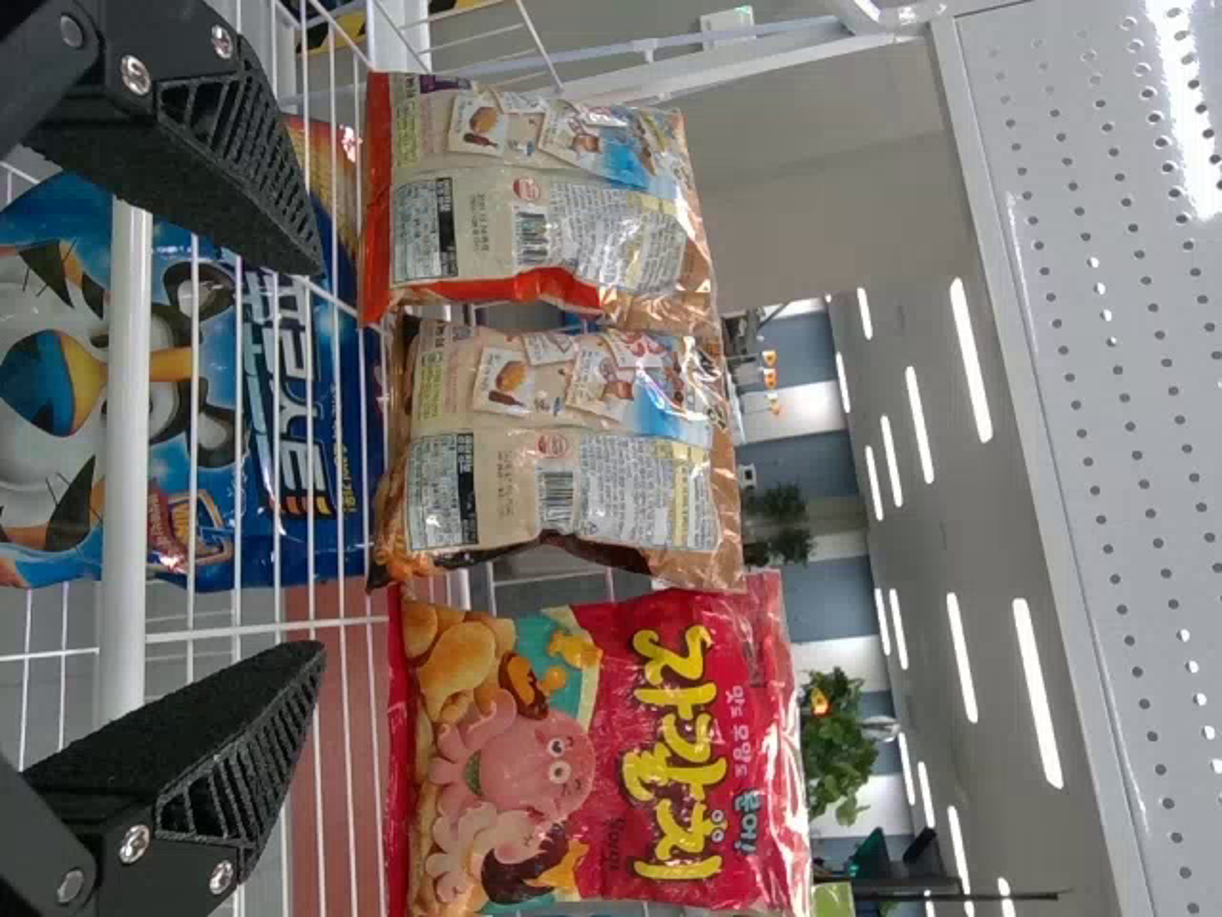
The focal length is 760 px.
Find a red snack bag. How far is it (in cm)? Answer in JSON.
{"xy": [592, 753], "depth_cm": 36.0}
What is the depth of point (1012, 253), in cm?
43.6
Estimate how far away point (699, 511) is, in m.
0.407
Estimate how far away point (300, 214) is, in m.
0.143
